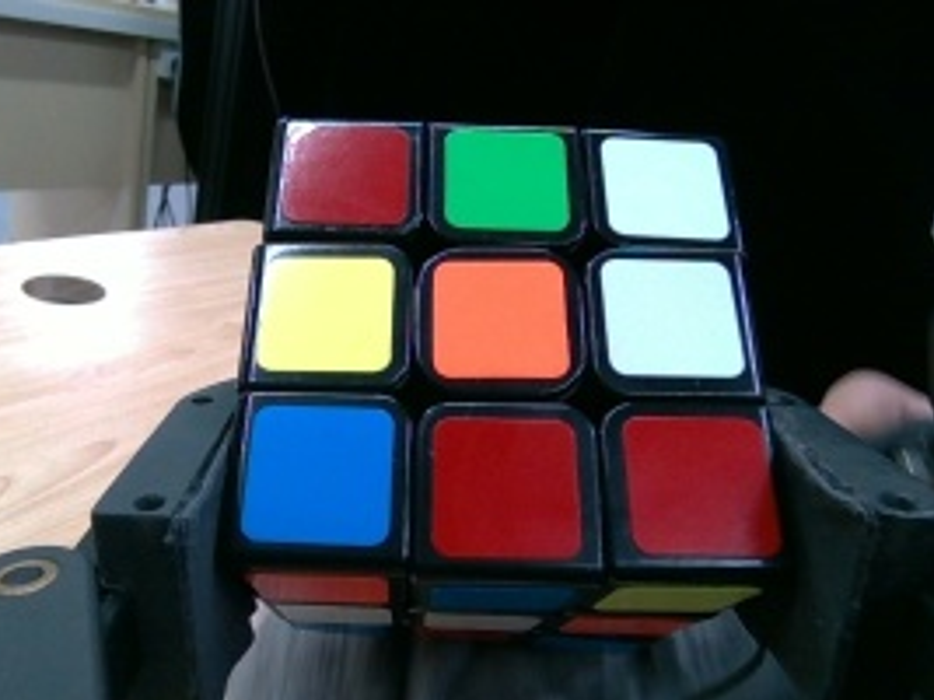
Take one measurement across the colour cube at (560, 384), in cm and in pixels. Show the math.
True size ≈ 6.0 cm
Endpoints: (244, 368), (764, 395)
Size in the image = sqrt((764 - 244)^2 + (395 - 368)^2) = 521 px
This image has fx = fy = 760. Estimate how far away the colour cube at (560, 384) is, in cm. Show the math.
Distance = focal length * true size / size in the image = 760 * 6.0 / 521 = 8.8 cm
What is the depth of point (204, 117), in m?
1.522
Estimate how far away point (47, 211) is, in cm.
172.1
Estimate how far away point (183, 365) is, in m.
0.425
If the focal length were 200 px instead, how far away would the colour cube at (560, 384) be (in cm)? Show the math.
Distance = focal length * true size / size in the image = 200 * 6.0 / 521 = 2.3 cm
